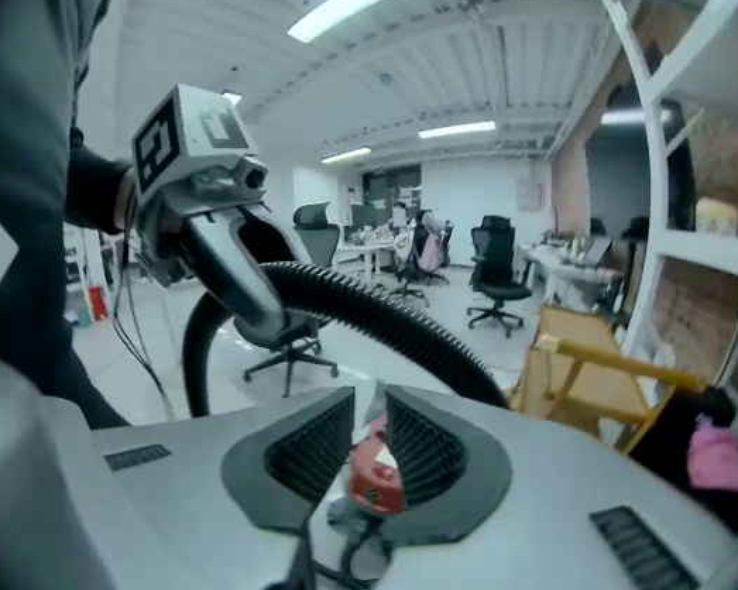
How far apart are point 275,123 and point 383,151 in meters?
2.36

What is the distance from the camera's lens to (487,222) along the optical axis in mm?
2092

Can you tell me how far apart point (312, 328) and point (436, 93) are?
3.45m

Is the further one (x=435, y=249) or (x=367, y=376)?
(x=435, y=249)

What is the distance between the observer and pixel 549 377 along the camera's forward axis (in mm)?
406

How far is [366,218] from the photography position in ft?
9.65

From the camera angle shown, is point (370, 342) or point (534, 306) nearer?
point (370, 342)

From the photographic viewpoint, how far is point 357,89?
217.5 centimetres

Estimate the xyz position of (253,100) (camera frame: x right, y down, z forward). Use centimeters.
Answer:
(-159.7, -264.9, 206.3)

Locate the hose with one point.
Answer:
(385,321)

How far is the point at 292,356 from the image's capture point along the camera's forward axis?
1.42 metres

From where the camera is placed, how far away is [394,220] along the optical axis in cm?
372.1

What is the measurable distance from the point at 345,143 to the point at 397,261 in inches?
129.71

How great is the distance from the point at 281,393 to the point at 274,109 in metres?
3.37

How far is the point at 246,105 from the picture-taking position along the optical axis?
83.28 inches

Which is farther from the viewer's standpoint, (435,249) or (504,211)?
(504,211)

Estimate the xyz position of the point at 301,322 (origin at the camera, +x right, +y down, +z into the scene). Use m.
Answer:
(-0.393, 0.162, 1.212)

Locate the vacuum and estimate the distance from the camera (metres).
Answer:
[374,466], 0.482 metres

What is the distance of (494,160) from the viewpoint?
3.89m
